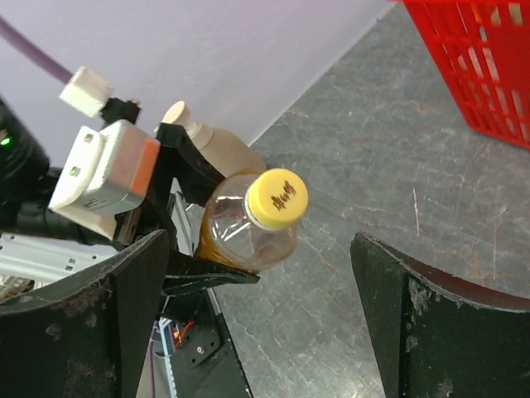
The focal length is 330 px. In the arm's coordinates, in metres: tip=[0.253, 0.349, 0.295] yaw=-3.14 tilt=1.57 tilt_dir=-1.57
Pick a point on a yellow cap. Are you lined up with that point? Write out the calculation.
Yellow cap: pixel (278, 196)
Spot straight below the gripper: (416, 359)
Error right in the picture ~ 0.009 m (measured parallel to the ground, though from here the point appears left of the landing spot)
Error up in the picture ~ 0.025 m
Picture right, in the arm's axes = (cos(yaw), sin(yaw)) = (cos(-3.14), sin(-3.14)) = (-1.000, -0.002)
Picture up, in the arm's axes = (-sin(yaw), cos(yaw)) = (0.002, -1.000)
Move = error right * picture right + error up * picture up = 0.009 * (-1.000, -0.002) + 0.025 * (0.002, -1.000) = (-0.009, -0.025) m
New position = tip + move = (0.253, 0.349) + (-0.009, -0.025) = (0.244, 0.324) m
Distance to move = sqrt((-0.009)**2 + (-0.025)**2) = 0.027 m
Lined up (within 0.02 m)? 0.027 >= 0.02, so no
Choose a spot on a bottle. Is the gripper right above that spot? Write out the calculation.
Bottle: pixel (254, 209)
Spot straight below the gripper: (416, 359)
Error right in the picture ~ -0.003 m
Error up in the picture ~ 0.019 m
Picture right, in the arm's axes = (cos(yaw), sin(yaw)) = (cos(-3.14), sin(-3.14)) = (-1.000, -0.002)
Picture up, in the arm's axes = (-sin(yaw), cos(yaw)) = (0.002, -1.000)
Move = error right * picture right + error up * picture up = -0.003 * (-1.000, -0.002) + 0.019 * (0.002, -1.000) = (0.003, -0.019) m
New position = tip + move = (0.253, 0.349) + (0.003, -0.019) = (0.256, 0.330) m
Distance to move = sqrt(0.003**2 + (-0.019)**2) = 0.019 m
Lined up (within 0.02 m)? 0.019 < 0.02, so yes
